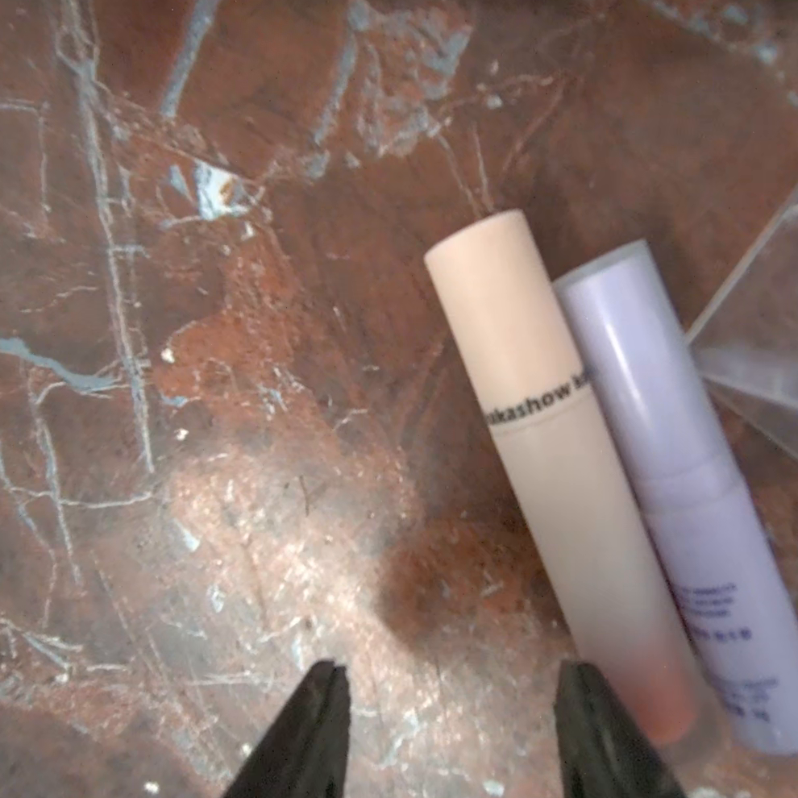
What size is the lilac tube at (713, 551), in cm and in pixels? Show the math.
True span ≈ 8.2 cm
Opposite edges: (600, 258), (792, 753)
Span in pixels = √((792 − 600)² + (753 − 258)²) = 531 px
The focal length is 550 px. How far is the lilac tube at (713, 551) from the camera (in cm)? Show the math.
Distance from the camera = focal length × true span / span in pixels = 550 × 8.2 / 531 = 8.5 cm
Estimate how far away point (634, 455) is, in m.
0.089
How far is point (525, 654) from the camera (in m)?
0.109
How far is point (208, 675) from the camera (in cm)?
11.9
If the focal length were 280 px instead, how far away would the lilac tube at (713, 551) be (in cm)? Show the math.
Distance from the camera = focal length × true span / span in pixels = 280 × 8.2 / 531 = 4.3 cm
